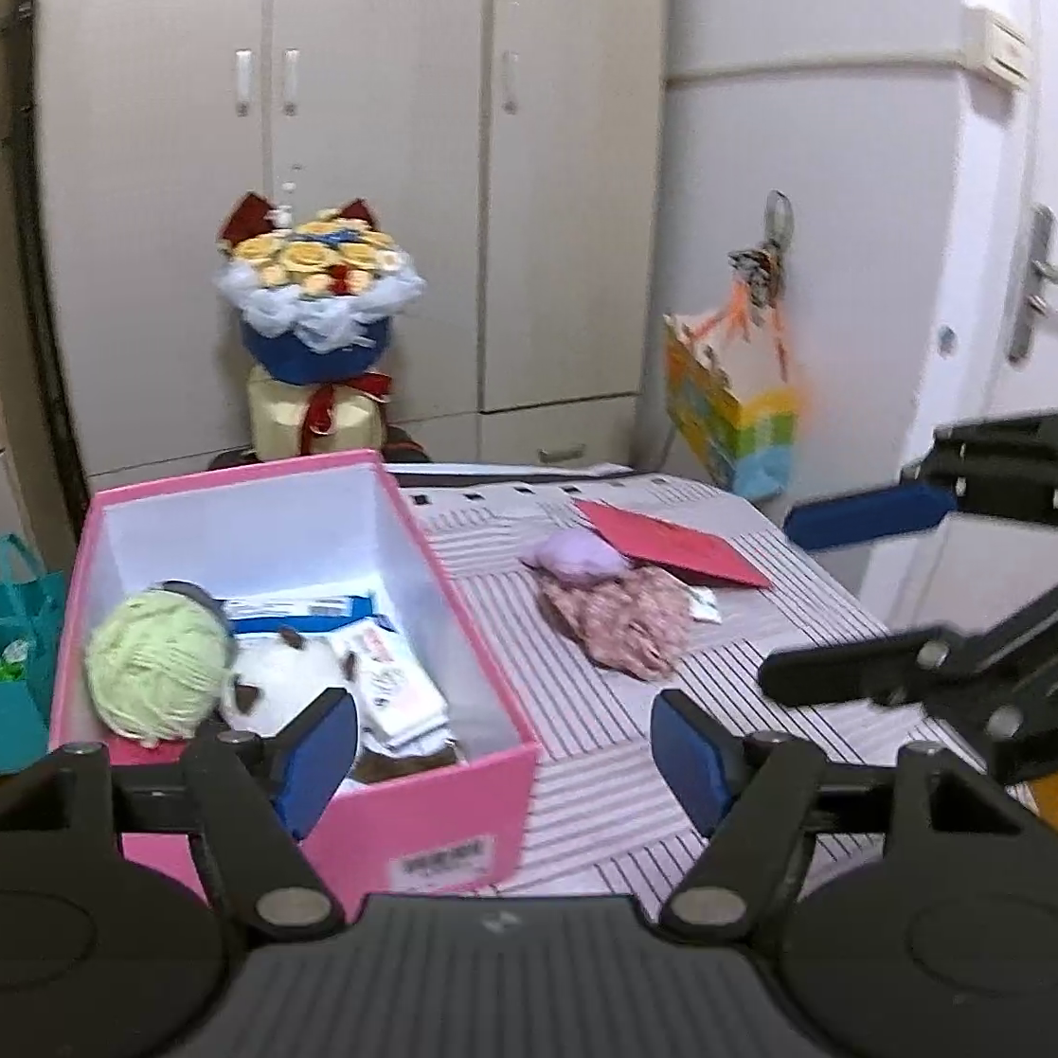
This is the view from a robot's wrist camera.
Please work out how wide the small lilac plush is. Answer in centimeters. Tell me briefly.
Roughly 6 centimeters.
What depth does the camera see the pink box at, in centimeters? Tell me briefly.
Around 50 centimeters.
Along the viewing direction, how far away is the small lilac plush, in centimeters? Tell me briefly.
I'd estimate 49 centimeters.
